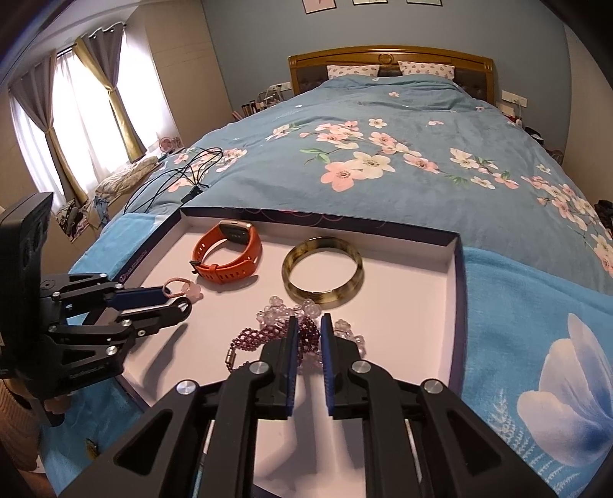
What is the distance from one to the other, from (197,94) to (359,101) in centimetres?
198.5

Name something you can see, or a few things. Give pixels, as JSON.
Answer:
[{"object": "purple bracelet", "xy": [264, 337]}]

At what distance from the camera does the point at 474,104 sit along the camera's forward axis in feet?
3.103

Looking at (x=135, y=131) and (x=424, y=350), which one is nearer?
(x=424, y=350)

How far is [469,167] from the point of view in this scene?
45.6cm

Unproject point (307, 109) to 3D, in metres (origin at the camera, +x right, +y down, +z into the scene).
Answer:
(-0.001, -0.648, 0.826)

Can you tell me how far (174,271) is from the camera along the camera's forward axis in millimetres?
220

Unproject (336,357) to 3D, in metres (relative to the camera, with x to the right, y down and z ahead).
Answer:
(0.011, 0.035, 0.084)

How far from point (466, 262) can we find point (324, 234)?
0.120 metres

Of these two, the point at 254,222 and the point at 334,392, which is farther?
the point at 254,222

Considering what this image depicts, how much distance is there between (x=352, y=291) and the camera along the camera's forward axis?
0.164 meters

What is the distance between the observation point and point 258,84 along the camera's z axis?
193.2 cm

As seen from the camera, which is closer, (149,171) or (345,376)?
(345,376)

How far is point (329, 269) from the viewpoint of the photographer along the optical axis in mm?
182

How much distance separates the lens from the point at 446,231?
0.486 feet

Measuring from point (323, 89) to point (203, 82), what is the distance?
1514mm

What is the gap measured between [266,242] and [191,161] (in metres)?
0.865

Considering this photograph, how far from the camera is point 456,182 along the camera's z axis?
369 millimetres
